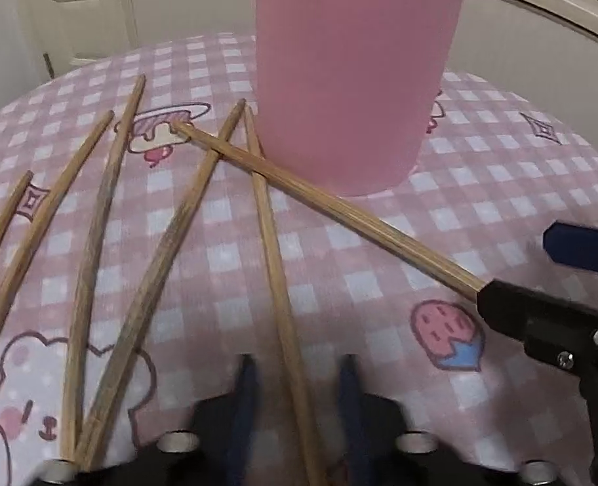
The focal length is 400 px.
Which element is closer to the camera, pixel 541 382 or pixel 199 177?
pixel 541 382

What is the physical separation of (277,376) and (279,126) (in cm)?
9.9

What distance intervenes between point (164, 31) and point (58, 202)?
386 millimetres

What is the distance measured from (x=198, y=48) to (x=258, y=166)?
0.480 ft

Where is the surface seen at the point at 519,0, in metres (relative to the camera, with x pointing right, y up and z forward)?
(0.203, 0.228, 0.286)

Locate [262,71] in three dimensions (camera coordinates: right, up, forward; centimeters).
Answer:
(-1.5, 7.0, 15.5)

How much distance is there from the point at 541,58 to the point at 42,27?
1.535m

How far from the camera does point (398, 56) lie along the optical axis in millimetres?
124

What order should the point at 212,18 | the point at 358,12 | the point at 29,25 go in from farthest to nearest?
the point at 29,25, the point at 212,18, the point at 358,12

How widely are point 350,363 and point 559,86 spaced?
381mm

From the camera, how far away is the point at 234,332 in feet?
0.442

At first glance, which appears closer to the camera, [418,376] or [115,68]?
[418,376]

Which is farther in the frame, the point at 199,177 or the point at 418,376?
the point at 199,177

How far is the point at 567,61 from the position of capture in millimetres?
304

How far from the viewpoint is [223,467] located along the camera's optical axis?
6.9 cm

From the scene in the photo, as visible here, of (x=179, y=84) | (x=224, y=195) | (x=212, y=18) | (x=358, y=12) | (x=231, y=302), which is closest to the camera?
(x=358, y=12)

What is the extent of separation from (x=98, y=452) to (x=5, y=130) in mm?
219

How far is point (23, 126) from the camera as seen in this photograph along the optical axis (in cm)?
21.1

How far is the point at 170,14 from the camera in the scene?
0.430 m

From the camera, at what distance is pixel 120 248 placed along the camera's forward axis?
0.155 m

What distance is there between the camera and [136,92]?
21.9 centimetres

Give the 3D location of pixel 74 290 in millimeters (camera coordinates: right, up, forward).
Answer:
(-88, -17, 141)

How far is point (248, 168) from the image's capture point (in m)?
0.182
